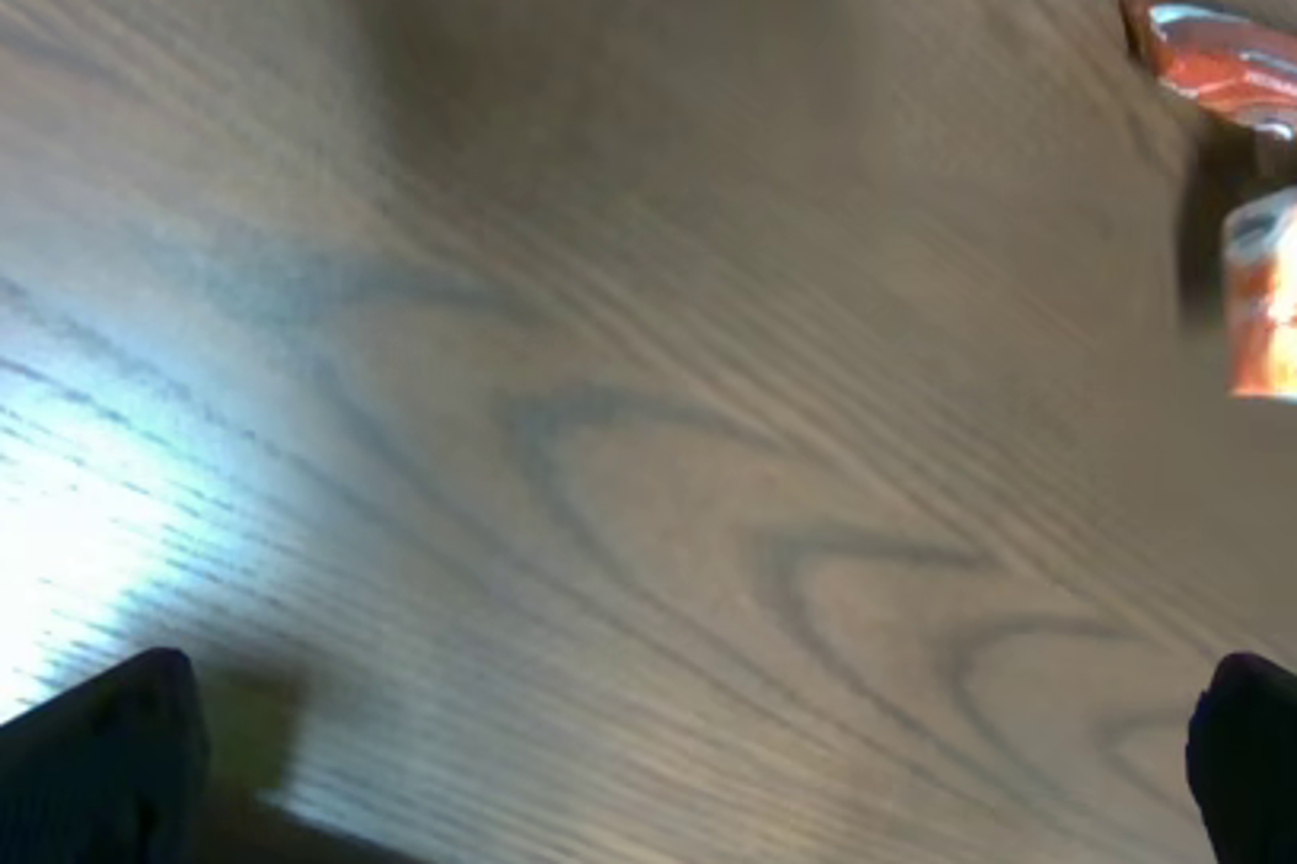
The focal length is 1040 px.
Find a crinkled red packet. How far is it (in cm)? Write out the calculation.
Position in the image: (1295, 90)
Edge pixels: (1251, 129), (1285, 36)
Size in pixels = √((1285 - 1251)² + (129 - 36)²) = 99 px
Physical size ≈ 4.1 cm
Distance = focal length · physical size / size in pixels = 1040 · 4.1 / 99 = 43.1 cm
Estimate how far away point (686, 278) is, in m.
0.368
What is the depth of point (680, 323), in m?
0.370
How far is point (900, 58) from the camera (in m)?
0.389
